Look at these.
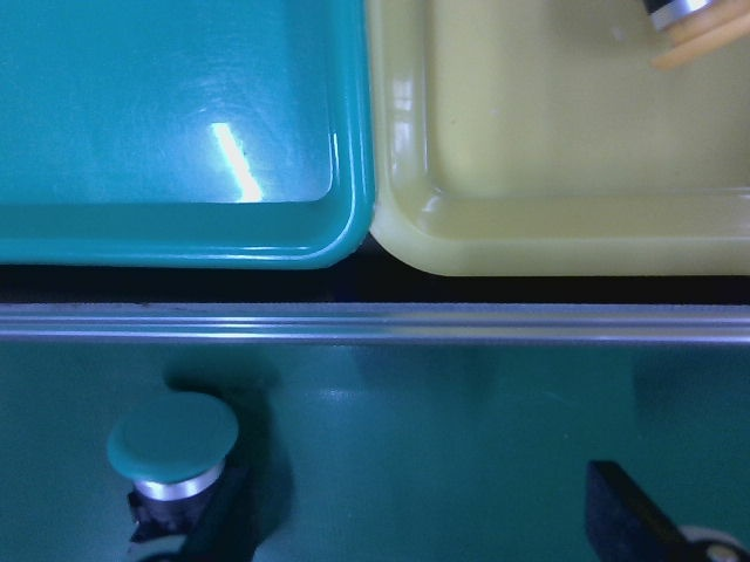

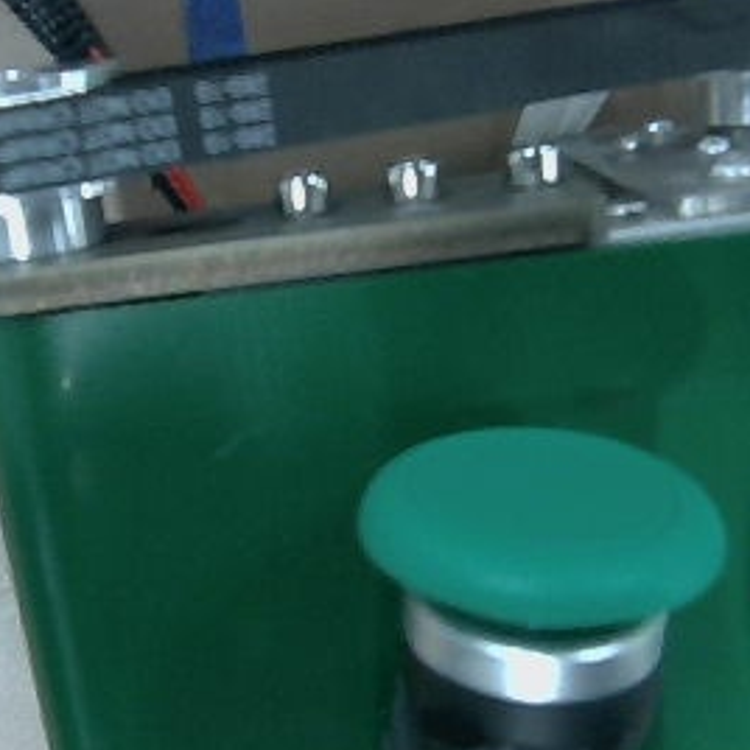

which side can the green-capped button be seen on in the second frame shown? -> right
